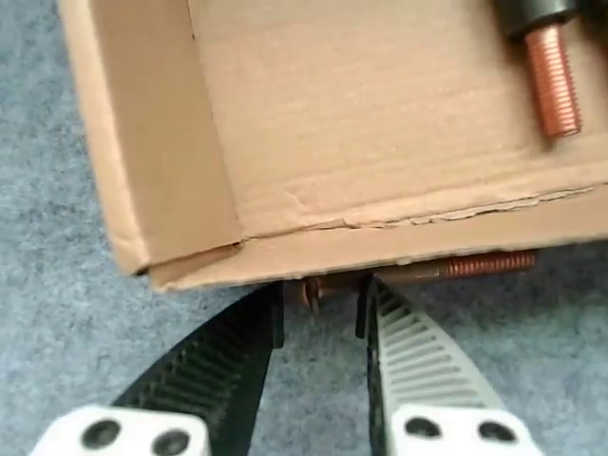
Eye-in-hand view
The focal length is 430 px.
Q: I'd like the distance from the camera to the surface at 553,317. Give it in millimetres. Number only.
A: 121
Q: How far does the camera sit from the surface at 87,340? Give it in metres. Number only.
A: 0.119
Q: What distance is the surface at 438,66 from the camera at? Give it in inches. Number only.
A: 4.5
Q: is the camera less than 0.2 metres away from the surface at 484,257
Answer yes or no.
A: yes
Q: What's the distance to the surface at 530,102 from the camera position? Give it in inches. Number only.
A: 4.5
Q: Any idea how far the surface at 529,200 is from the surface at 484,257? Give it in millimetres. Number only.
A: 23
